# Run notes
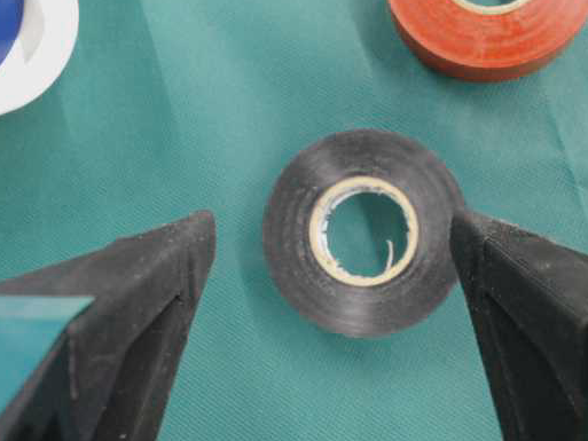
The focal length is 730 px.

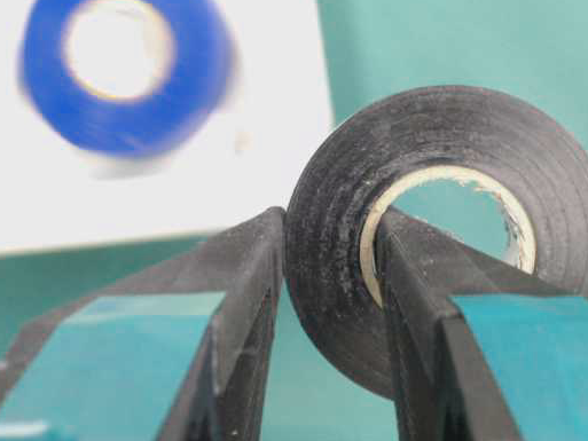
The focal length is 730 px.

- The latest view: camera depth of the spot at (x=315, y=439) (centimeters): 26.0
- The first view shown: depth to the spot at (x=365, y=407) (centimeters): 25.6
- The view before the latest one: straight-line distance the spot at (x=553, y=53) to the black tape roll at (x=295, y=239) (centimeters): 10.7
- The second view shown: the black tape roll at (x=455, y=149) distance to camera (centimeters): 13.9
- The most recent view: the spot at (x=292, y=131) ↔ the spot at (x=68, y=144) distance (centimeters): 9.9
